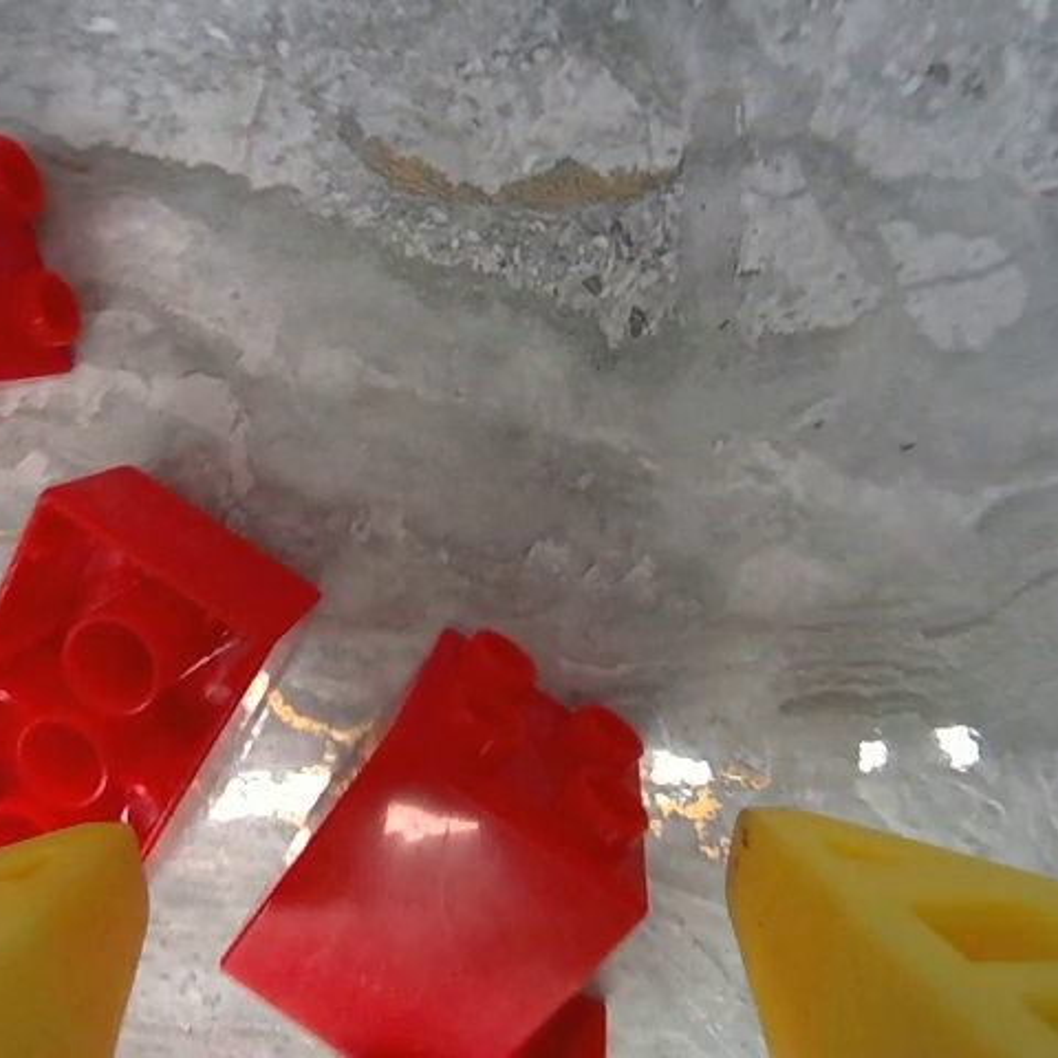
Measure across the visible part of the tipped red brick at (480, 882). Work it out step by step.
Physical size ≈ 3.1 cm
Edge pixels: (344, 791), (600, 963)
Size in the image = √((600 − 344)² + (963 − 791)²) = 308 px
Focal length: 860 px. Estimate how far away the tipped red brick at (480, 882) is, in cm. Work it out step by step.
Distance from the camera = focal length × physical size / size in the image = 860 × 3.1 / 308 = 8.7 cm
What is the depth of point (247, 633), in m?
0.097
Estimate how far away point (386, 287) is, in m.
0.106
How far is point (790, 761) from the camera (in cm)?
11.0
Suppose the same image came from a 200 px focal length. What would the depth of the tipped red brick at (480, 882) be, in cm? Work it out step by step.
Distance from the camera = focal length × physical size / size in the image = 200 × 3.1 / 308 = 2.0 cm
